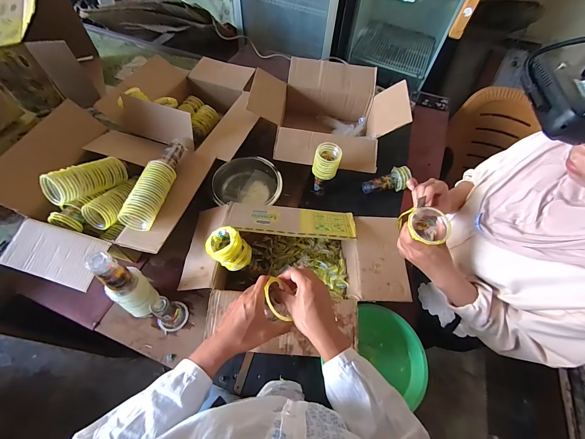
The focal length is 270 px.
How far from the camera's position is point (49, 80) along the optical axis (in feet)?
2.972

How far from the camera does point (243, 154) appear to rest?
3.439 ft

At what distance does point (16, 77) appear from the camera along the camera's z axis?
0.893m

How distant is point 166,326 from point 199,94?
2.681ft

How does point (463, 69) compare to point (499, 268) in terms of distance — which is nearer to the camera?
point (499, 268)

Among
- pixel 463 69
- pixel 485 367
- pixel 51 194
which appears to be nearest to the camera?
pixel 51 194

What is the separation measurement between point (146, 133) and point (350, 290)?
0.759 meters

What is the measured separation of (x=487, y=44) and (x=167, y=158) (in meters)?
1.653

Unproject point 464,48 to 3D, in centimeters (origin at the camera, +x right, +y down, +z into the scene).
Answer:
(93.7, -93.1, 148.7)

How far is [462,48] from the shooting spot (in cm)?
149.8

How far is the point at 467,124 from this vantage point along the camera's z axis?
1.287 meters

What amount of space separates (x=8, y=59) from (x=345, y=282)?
47.90 inches

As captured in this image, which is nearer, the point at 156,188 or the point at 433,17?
the point at 156,188

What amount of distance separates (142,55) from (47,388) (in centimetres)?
149.9

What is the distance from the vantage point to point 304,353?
0.588 metres

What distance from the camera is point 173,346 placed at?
0.677 metres

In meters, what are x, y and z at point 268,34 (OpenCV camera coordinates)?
(-0.125, -0.958, 1.416)

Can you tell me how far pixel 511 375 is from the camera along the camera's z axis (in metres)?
1.209

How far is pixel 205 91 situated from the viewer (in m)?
1.030

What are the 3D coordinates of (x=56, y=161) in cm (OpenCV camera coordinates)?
(-62.7, -15.4, 72.5)

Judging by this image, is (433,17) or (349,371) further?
(433,17)

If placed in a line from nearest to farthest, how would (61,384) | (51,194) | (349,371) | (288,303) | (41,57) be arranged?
1. (349,371)
2. (288,303)
3. (51,194)
4. (41,57)
5. (61,384)

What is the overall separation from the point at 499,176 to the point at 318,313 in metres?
0.453
